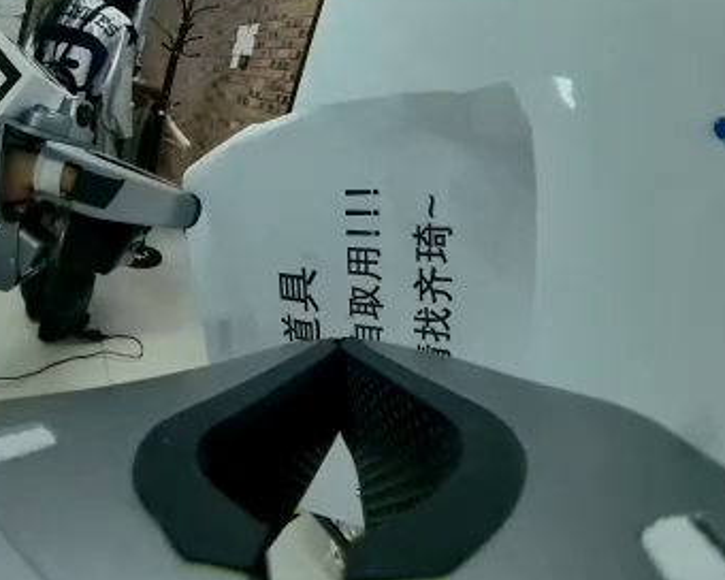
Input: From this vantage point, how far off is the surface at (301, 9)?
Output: Approximately 1.24 m
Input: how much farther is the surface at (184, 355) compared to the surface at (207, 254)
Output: Approximately 1.28 m
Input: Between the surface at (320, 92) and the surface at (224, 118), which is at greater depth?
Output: The surface at (224, 118)
